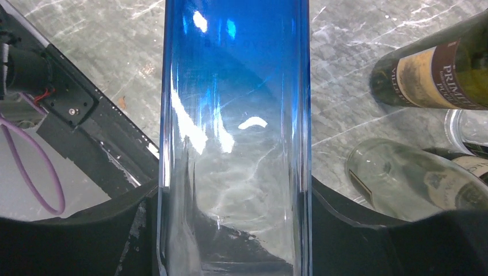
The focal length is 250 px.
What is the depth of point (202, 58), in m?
0.100
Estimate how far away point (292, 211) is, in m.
0.097
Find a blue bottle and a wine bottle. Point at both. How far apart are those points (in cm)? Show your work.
Blue bottle: at (234, 231), depth ~ 9.6 cm
Wine bottle: at (475, 164), depth ~ 25.8 cm
Offset in the image plane ~ 24.2 cm
Depth offset = 25.8 - 9.6 = 16.2 cm
Distance = sqrt(offset in the image plane**2 + depth offset**2) = sqrt(24.2**2 + 16.2**2) = 29.1 cm
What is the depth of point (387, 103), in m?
0.333
